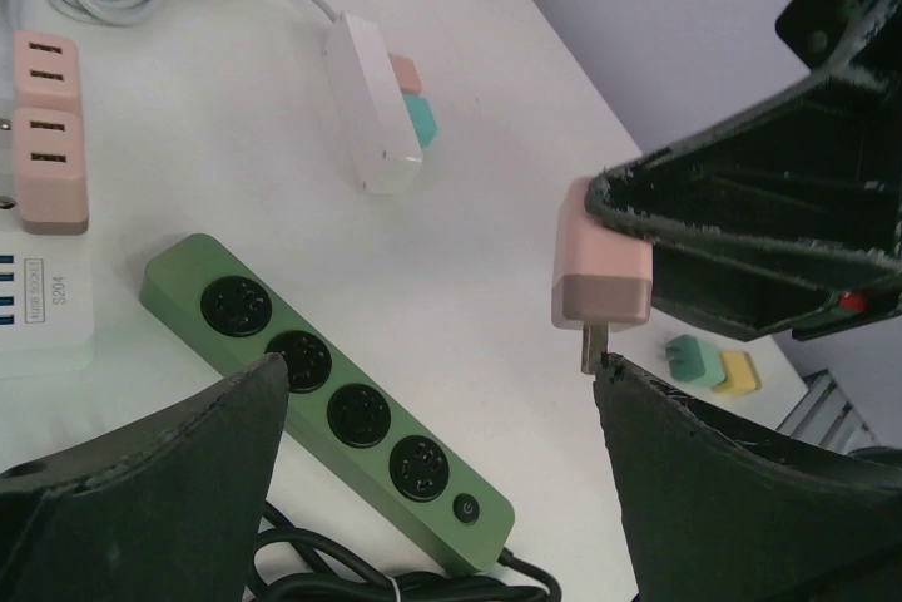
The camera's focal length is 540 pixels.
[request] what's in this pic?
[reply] A dark gripper is holding a small pink plug adapter over a white table with a green power strip, white power strips and other small colored plugs.
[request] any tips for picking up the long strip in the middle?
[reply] Grip it across its narrow width near the middle, and watch for the cable dragging at its end.
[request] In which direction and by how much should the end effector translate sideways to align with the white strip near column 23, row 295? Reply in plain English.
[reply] From here, 190 millimeters left.
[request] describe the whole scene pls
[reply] It's a close view of a white tabletop with power strips and small plug adapters spread across it. Dark gripper fingers come in from the bottom and the right, with a pink adapter held at the right. A black cable is bundled at the bottom, and a teal and a yellow block sit near the table's right edge.
